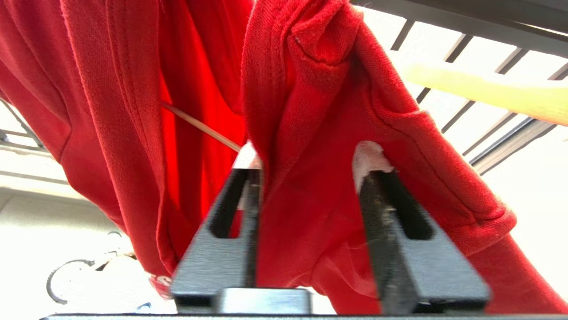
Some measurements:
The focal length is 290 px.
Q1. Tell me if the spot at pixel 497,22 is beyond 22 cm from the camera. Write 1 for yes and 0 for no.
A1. 1

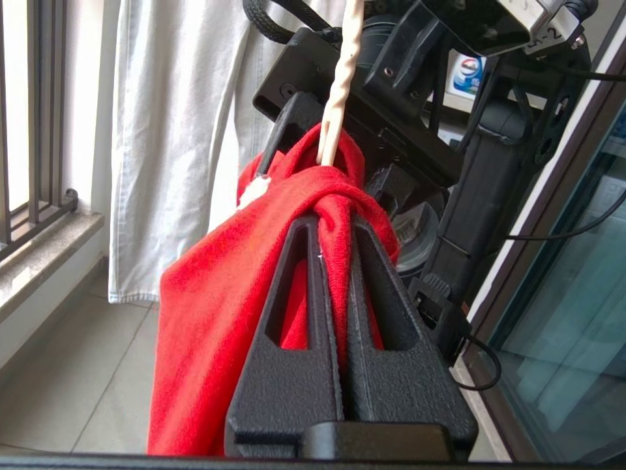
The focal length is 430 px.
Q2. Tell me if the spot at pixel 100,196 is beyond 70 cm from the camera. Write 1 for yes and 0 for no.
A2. 1

